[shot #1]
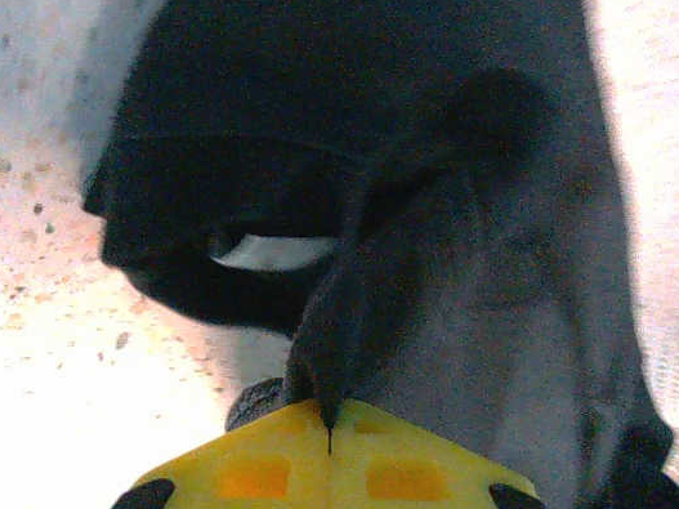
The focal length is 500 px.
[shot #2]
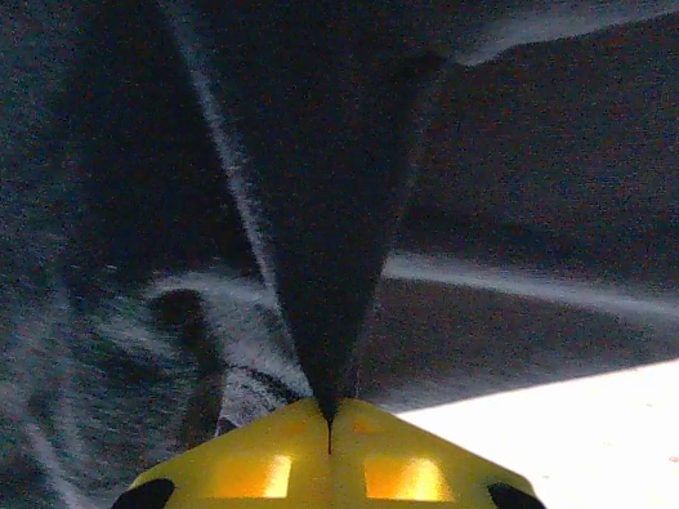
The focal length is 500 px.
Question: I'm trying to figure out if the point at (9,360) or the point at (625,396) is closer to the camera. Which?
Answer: the point at (9,360)

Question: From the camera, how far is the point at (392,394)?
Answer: ~14 centimeters

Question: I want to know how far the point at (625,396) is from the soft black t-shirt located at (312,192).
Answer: ~11 centimeters

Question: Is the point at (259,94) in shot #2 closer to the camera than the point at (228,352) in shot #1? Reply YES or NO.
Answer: YES

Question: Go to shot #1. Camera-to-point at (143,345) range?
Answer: ~14 centimeters

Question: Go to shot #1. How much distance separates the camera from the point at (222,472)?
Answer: ~7 centimeters

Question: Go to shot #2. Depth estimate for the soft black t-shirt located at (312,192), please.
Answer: ~11 centimeters

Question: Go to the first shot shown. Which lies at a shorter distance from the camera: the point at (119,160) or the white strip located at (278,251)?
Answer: the point at (119,160)

